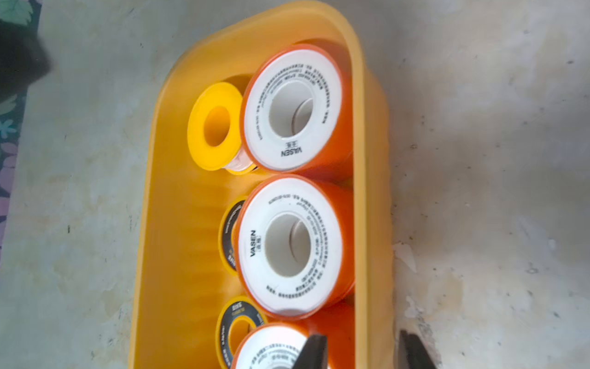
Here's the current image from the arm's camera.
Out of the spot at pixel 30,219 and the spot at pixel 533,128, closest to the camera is the spot at pixel 533,128.
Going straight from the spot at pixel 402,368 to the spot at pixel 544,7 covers 18.6 centimeters.
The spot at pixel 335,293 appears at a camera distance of 15.0 centimeters.
